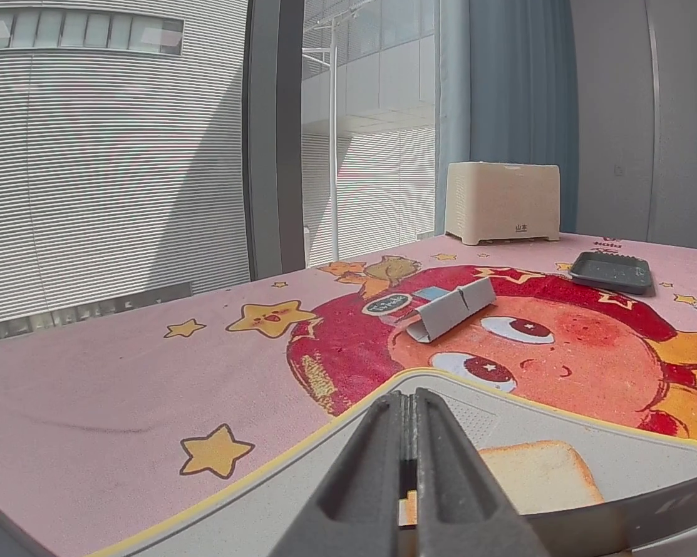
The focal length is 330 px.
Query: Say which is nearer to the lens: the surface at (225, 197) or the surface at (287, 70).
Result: The surface at (287, 70)
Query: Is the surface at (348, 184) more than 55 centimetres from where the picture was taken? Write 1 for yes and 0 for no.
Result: 1
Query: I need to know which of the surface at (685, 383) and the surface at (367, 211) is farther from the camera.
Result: The surface at (367, 211)
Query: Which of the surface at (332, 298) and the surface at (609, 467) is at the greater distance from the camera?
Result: The surface at (332, 298)
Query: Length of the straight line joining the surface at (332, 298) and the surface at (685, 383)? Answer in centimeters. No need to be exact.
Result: 33 centimetres
